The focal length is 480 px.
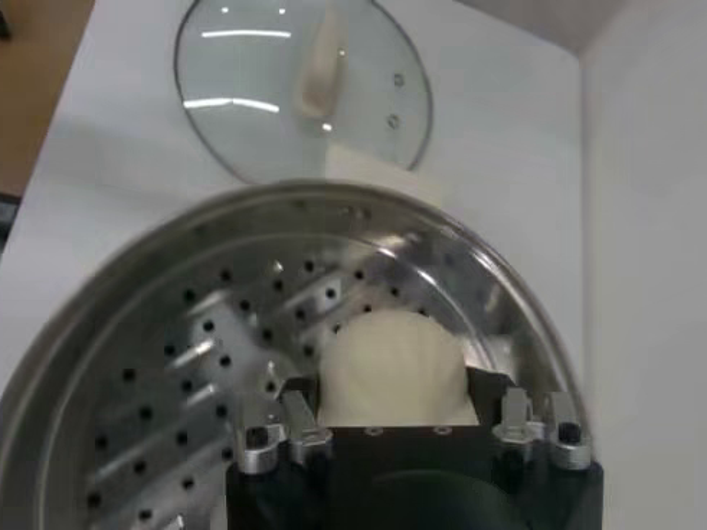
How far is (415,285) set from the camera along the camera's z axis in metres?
0.297

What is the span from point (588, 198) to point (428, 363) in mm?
484

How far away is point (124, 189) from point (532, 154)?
1.552 ft

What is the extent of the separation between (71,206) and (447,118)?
41.2cm

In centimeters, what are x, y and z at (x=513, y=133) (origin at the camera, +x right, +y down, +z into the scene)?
(20.6, -16.9, 60.2)

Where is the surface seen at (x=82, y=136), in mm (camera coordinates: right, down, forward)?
(-248, -118, 447)

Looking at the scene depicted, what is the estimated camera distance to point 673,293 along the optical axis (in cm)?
47.7

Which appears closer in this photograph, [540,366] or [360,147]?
[540,366]

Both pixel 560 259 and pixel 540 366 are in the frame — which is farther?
pixel 560 259

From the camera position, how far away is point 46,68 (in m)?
1.119

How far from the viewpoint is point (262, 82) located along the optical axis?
51.4 cm

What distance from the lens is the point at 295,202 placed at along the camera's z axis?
0.894ft

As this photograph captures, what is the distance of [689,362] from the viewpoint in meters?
0.446

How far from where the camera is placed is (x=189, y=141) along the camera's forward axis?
1.556 ft

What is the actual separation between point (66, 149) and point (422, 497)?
1.474 ft

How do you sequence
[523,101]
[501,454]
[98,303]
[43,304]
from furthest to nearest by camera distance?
[523,101]
[43,304]
[98,303]
[501,454]

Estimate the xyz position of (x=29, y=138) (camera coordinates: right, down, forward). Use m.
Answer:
(-0.707, -0.275, 1.066)

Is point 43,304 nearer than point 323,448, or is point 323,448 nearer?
point 323,448

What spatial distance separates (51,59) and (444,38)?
3.217ft

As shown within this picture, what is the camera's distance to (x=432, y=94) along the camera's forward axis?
579 mm

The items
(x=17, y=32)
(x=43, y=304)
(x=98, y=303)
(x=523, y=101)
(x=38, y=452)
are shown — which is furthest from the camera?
(x=17, y=32)

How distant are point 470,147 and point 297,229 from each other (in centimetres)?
36.2

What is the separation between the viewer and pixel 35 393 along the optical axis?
0.218 metres
